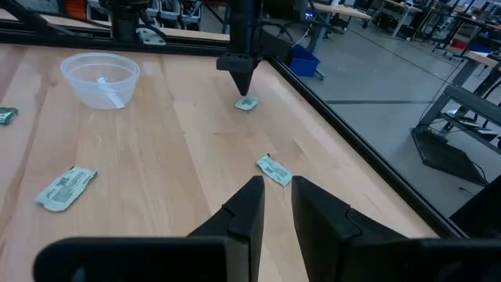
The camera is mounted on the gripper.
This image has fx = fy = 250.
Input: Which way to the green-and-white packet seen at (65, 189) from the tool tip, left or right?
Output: left
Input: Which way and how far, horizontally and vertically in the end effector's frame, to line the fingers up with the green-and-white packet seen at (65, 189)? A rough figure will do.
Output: left 8 in, down 3 in
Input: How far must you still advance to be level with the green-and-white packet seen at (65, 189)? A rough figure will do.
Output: around 5 in
